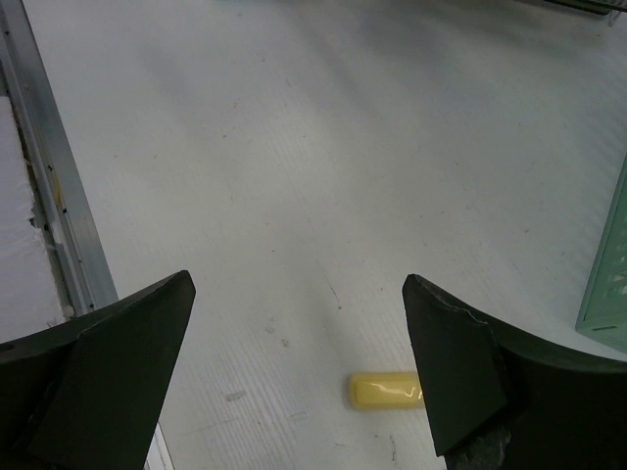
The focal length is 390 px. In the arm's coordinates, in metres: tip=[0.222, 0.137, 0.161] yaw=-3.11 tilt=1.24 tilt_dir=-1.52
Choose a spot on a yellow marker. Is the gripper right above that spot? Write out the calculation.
Yellow marker: pixel (390, 391)
Going straight down, the gripper lands at: (315, 330)
Offset right in the picture ≈ 0.051 m
Offset up in the picture ≈ -0.042 m
Picture right, in the arm's axes = (cos(yaw), sin(yaw)) = (cos(-3.11), sin(-3.11)) = (-1.000, -0.032)
Picture up, in the arm's axes = (-sin(yaw), cos(yaw)) = (0.032, -1.000)
Move = offset right × picture right + offset up × picture up = 0.051 × (-1.000, -0.032) + (-0.042) × (0.032, -1.000) = (-0.052, 0.040) m
Goal = tip + move = (0.222, 0.137) + (-0.052, 0.040) = (0.170, 0.177) m
Length of the move = √((-0.052)² + 0.040²) = 0.066 m
Lined up (within 0.02 m)? 0.066 ≥ 0.02, so no
